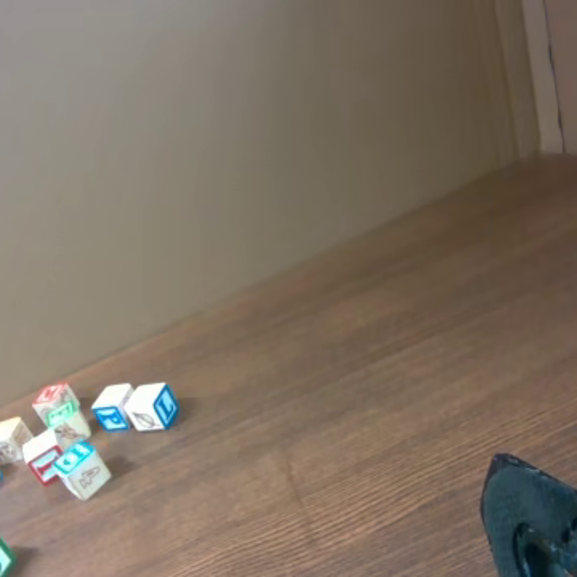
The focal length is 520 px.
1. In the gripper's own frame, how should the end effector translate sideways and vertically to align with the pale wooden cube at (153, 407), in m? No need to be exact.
Left 0.07 m, down 0.21 m
